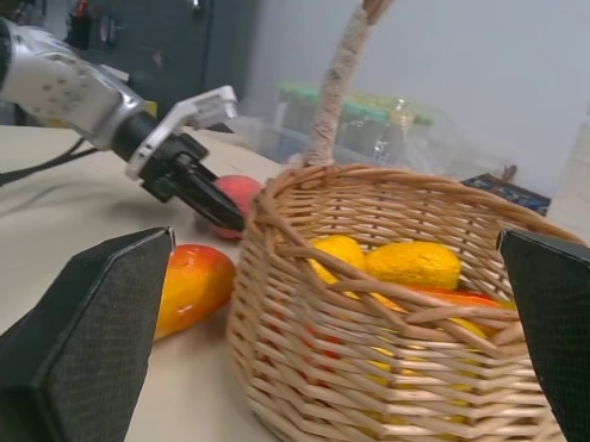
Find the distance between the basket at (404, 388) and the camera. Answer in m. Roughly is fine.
It's about 0.19 m away.
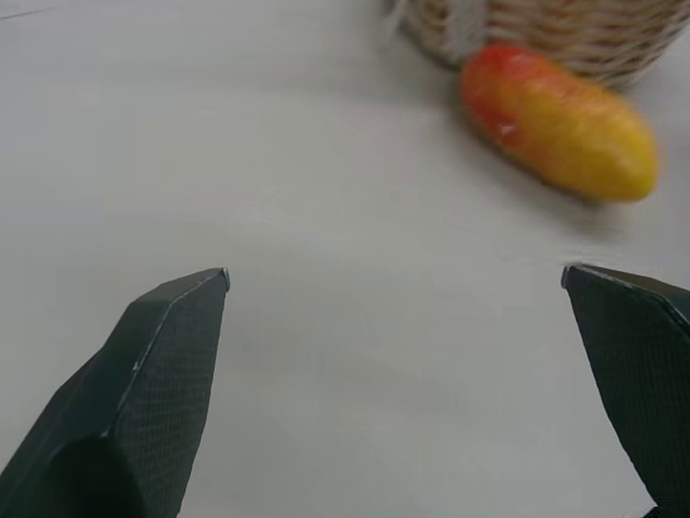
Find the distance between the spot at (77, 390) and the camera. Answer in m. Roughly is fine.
It's about 0.06 m away.
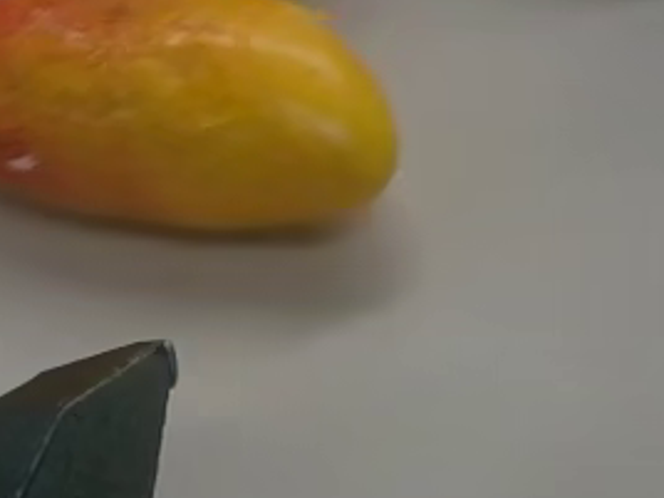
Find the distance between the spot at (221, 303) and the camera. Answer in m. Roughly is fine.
It's about 0.20 m away.
